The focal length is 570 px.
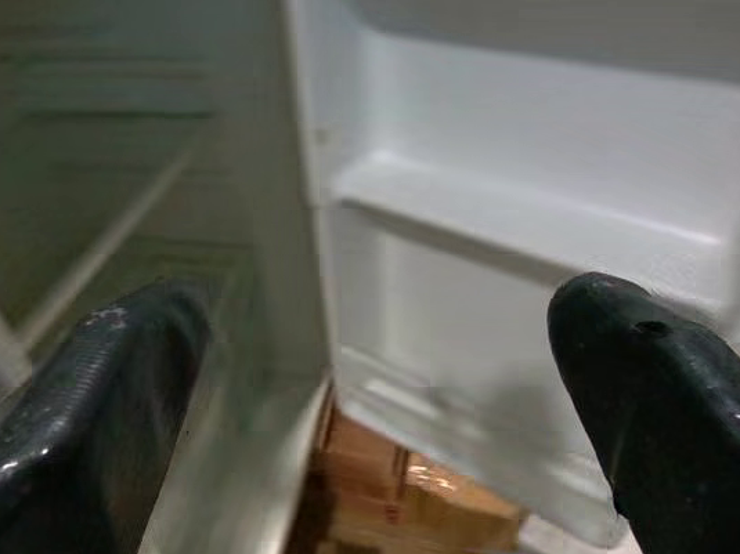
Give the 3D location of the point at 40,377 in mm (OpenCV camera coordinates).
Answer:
(-39, 12, 65)

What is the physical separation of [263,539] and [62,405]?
684 millimetres

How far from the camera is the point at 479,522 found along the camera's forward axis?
0.883 meters

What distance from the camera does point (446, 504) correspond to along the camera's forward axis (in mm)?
906

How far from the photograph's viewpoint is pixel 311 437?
2.598ft

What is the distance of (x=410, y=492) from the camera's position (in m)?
0.926

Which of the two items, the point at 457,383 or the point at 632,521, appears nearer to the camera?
the point at 632,521

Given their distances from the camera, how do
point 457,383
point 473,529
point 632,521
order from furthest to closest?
1. point 473,529
2. point 457,383
3. point 632,521

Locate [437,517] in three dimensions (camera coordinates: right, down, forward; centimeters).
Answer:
(10.7, 38.1, 89.5)

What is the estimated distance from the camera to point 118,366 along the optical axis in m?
0.067

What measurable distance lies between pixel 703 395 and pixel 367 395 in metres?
0.661

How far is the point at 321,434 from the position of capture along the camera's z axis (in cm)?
82.3

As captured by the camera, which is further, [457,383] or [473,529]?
[473,529]

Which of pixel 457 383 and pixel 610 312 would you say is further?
pixel 457 383

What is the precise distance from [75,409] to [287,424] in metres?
0.761

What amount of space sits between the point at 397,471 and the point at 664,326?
2.630 feet

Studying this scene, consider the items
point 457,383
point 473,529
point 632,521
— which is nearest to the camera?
point 632,521

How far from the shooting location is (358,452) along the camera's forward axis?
31.58 inches

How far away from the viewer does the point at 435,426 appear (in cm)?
67.3

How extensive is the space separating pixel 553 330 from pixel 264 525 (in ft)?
2.177

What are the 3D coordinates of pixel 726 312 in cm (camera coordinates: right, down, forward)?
(22.8, 2.3, 36.7)

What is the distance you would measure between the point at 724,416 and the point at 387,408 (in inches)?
25.65

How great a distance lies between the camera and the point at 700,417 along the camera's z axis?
65mm
